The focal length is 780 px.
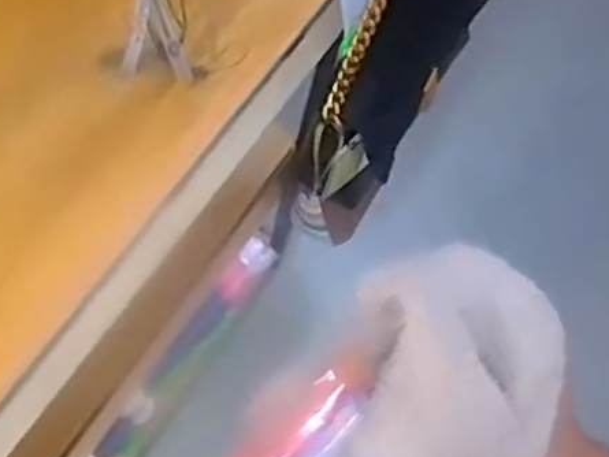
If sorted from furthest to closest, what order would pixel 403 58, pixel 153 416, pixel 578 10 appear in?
pixel 578 10 → pixel 153 416 → pixel 403 58

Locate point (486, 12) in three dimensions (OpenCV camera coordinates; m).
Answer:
(0.535, -0.638, 2.344)

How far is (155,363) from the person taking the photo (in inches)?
53.89

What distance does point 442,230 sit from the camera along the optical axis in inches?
97.38

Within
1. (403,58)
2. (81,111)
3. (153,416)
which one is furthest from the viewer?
(153,416)

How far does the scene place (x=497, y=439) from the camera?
0.891ft

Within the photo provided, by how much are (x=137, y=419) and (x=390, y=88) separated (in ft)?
2.723

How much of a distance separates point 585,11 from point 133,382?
1719 millimetres

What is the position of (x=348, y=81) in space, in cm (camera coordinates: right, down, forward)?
(3.7, -12.7, 67.2)

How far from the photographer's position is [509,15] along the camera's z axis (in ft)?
7.723

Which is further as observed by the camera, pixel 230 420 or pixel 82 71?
pixel 230 420

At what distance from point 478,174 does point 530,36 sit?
17.22 inches

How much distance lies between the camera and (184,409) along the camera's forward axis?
1425mm

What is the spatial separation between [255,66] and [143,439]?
2.860 feet

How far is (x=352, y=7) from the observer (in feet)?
2.131

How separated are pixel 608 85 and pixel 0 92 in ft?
6.754

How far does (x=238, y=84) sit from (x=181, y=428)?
2.955 feet

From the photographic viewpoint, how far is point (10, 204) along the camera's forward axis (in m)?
0.642

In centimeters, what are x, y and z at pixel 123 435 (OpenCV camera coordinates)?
(-31.3, 35.9, 132.3)

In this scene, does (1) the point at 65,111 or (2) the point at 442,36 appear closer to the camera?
(1) the point at 65,111

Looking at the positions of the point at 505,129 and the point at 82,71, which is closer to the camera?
the point at 82,71

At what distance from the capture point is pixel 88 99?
681mm

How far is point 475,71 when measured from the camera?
2.415 meters
